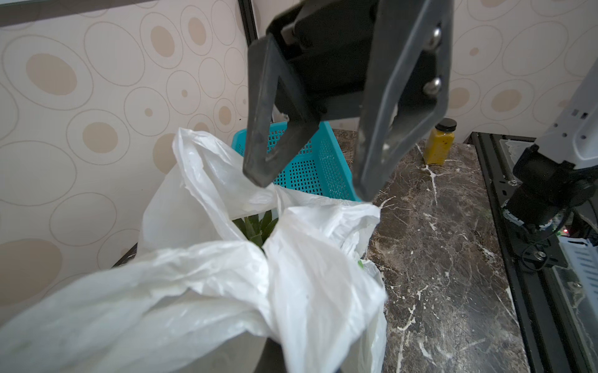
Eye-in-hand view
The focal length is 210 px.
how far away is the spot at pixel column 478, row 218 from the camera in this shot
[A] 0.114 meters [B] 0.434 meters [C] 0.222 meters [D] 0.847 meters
B
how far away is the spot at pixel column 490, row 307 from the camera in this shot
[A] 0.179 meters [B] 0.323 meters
B
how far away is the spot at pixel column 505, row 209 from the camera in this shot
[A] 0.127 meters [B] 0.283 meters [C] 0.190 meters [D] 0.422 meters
D
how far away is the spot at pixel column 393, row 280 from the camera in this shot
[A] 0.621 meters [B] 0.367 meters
B
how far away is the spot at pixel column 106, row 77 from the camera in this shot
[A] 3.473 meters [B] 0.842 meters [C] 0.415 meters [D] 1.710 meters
C
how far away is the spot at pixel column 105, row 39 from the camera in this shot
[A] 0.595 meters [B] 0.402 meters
B
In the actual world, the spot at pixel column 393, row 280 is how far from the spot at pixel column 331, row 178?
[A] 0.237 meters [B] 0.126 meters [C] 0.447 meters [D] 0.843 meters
A
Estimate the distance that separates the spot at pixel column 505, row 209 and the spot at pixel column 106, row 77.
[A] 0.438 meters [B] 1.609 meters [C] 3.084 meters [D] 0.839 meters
D
